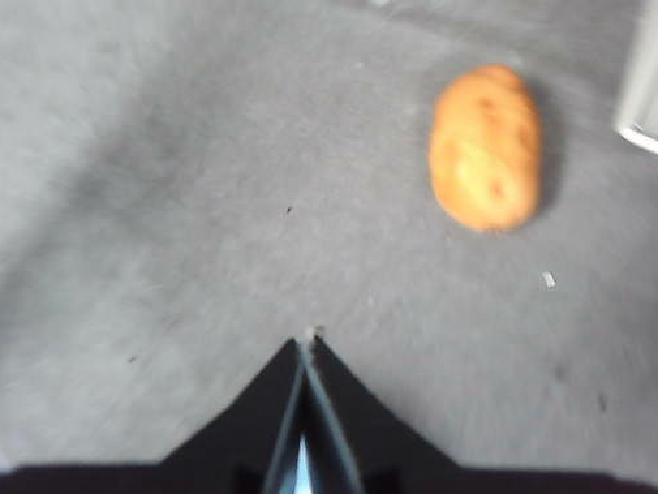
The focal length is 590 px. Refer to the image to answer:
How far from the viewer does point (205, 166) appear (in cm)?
42.6

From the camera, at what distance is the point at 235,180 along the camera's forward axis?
41.5 cm

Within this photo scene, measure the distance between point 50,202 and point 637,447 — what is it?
1.404 ft

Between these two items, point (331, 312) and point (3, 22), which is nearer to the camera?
point (331, 312)

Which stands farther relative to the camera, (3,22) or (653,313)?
(3,22)

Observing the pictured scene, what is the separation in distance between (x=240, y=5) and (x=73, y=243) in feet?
0.734

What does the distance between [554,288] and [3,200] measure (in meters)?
0.418

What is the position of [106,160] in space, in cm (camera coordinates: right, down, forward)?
(-17.3, -6.7, 45.2)

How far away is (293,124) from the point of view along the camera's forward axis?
1.356ft

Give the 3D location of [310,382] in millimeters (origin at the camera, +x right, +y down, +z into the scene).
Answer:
(-3, 25, 109)

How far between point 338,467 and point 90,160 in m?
0.426

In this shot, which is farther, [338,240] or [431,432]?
[338,240]

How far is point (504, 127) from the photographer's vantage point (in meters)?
0.318

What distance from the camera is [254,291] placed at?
389mm

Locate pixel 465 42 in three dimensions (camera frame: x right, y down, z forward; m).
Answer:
(0.091, -0.136, 0.393)

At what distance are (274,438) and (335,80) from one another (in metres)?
0.358

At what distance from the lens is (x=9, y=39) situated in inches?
20.40

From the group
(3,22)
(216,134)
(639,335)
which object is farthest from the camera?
(3,22)

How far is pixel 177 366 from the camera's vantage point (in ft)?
1.282

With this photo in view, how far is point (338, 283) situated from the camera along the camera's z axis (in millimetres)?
375

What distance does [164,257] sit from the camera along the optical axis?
0.415 metres

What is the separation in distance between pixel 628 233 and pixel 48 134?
429 millimetres

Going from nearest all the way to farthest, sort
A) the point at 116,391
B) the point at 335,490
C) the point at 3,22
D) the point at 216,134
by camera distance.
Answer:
the point at 335,490 → the point at 116,391 → the point at 216,134 → the point at 3,22
